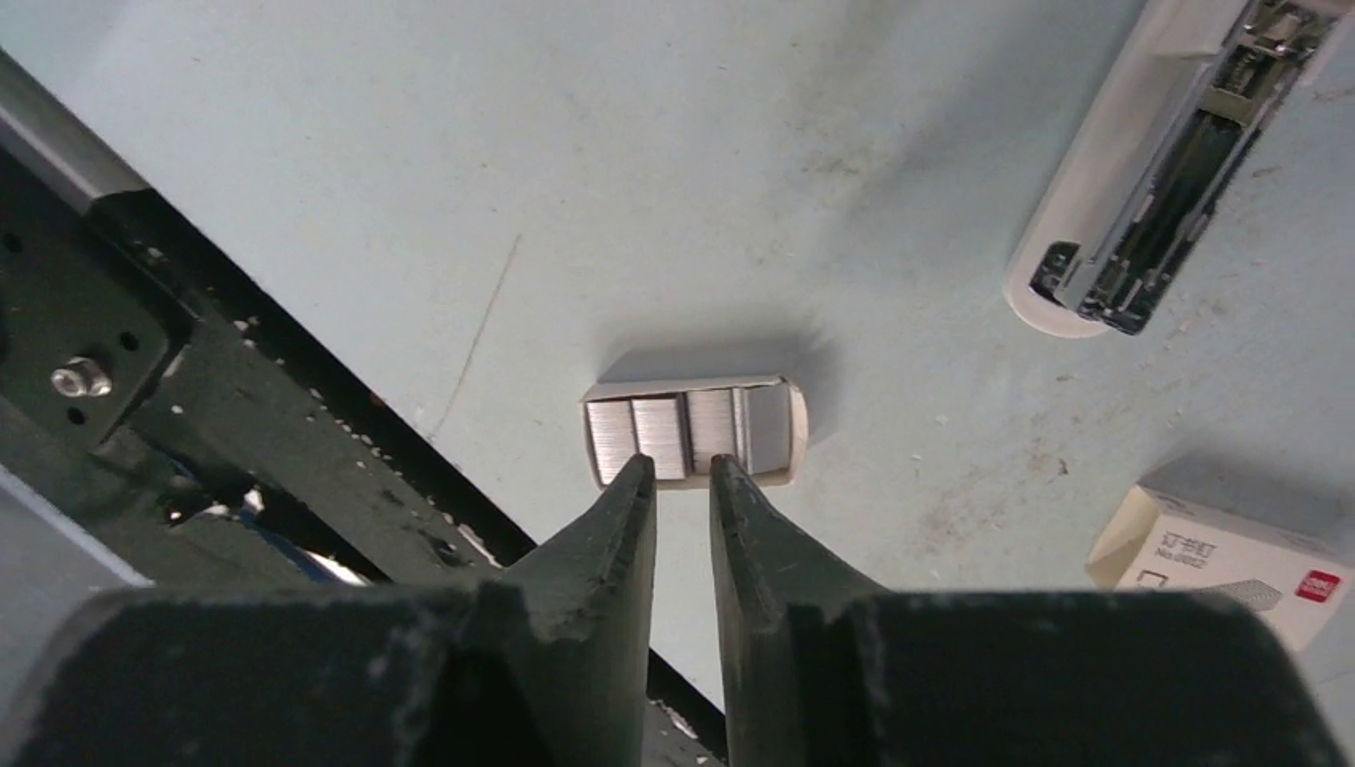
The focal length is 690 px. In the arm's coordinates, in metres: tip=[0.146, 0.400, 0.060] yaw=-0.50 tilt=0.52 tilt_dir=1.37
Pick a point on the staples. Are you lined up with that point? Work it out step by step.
Staples: at (715, 425)
Where the gripper would land: (704, 396)
Gap right in the image ≈ 0.003 m
Gap up in the image ≈ -0.008 m
Image right, in the arm's axes = (cos(yaw), sin(yaw)) = (cos(-0.50), sin(-0.50)) = (0.878, -0.479)
Image up, in the arm's axes = (-sin(yaw), cos(yaw)) = (0.479, 0.878)
Move = gap right · image right + gap up · image up = 0.003 · (0.878, -0.479) + (-0.008) · (0.479, 0.878) = (-0.001, -0.008) m
Goal = tip + move = (0.146, 0.400) + (-0.001, -0.008) = (0.145, 0.392) m
Length of the move = √((-0.001)² + (-0.008)²) = 0.008 m
Lined up (within 0.02 m)? 0.008 < 0.02, so yes
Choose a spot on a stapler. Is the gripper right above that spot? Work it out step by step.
Stapler: at (1154, 160)
Where the gripper would land: (704, 396)
Gap right in the image ≈ 0.091 m
Gap up in the image ≈ 0.062 m
Image right, in the arm's axes = (cos(yaw), sin(yaw)) = (cos(-0.50), sin(-0.50)) = (0.878, -0.479)
Image up, in the arm's axes = (-sin(yaw), cos(yaw)) = (0.479, 0.878)
Move = gap right · image right + gap up · image up = 0.091 · (0.878, -0.479) + 0.062 · (0.479, 0.878) = (0.110, 0.011) m
Goal = tip + move = (0.146, 0.400) + (0.110, 0.011) = (0.256, 0.411) m
Length of the move = √(0.110² + 0.011²) = 0.111 m
Lined up (within 0.02 m)? 0.111 ≥ 0.02, so no
